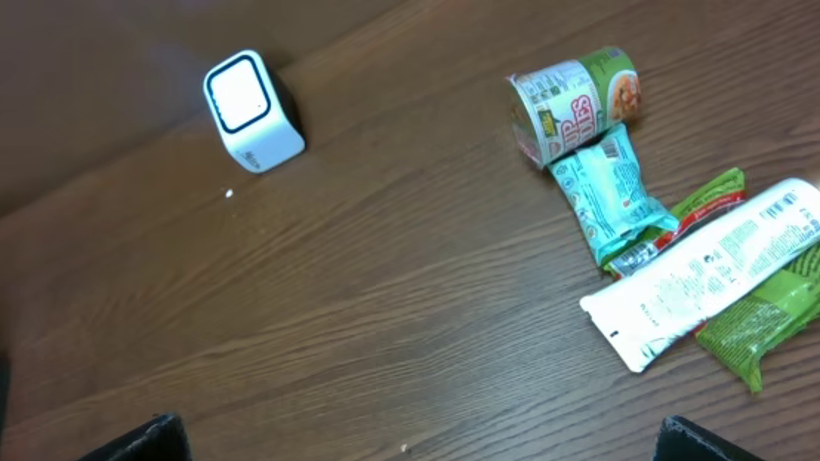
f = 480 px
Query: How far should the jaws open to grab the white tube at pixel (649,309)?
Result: ~5.8 cm.
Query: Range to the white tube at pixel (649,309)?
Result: ~38.5 cm.
